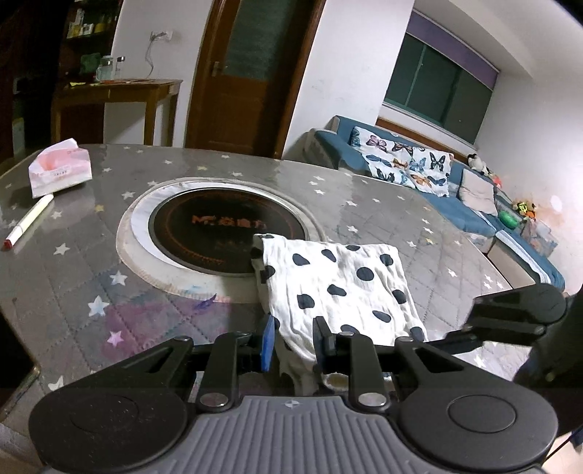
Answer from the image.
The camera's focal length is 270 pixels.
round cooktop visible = Yes.
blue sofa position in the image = 457,210
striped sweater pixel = Can't see any striped sweater.
